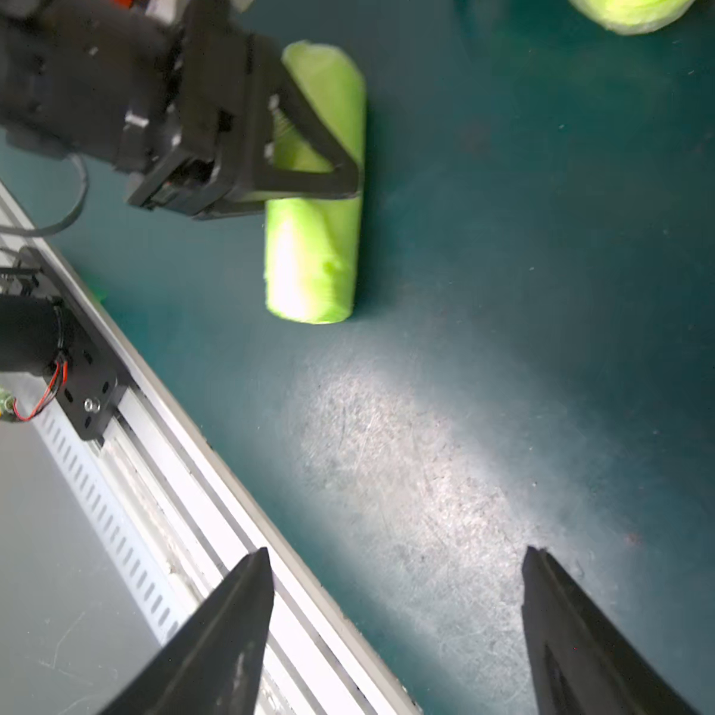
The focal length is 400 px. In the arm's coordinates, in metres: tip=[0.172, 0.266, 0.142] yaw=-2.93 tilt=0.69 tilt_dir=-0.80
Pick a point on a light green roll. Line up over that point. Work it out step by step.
Light green roll: pixel (311, 229)
Going straight down, the gripper lands at: (493, 479)
Error right in the picture ≈ -0.090 m
Error up in the picture ≈ 0.128 m
Picture right, in the arm's axes = (cos(yaw), sin(yaw)) = (cos(-2.93), sin(-2.93)) = (-0.978, -0.210)
Picture up, in the arm's axes = (-sin(yaw), cos(yaw)) = (0.210, -0.978)
Move = error right × picture right + error up × picture up = -0.090 × (-0.978, -0.210) + 0.128 × (0.210, -0.978) = (0.115, -0.106) m
New position = tip + move = (0.172, 0.266) + (0.115, -0.106) = (0.287, 0.160) m
Distance to move = √(0.115² + (-0.106)²) = 0.156 m
Lined up before the move (within 0.02 m)? 0.156 ≥ 0.02, so no
